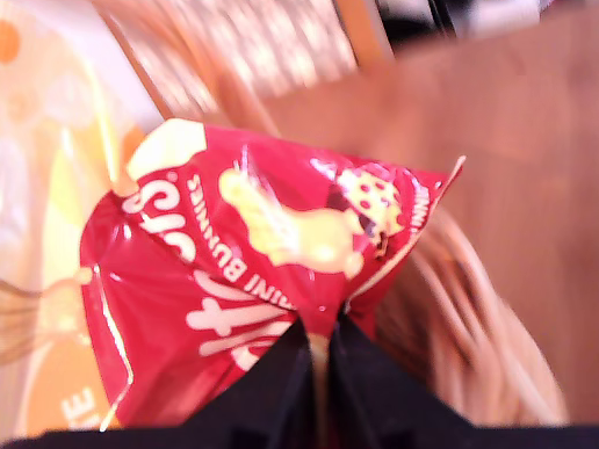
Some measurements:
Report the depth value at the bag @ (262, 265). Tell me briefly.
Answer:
The camera is 119 millimeters from the bag @ (262, 265).
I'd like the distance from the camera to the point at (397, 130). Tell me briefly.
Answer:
Estimated at 371 millimeters.
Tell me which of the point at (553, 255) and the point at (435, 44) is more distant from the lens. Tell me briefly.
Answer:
It would be the point at (435, 44).
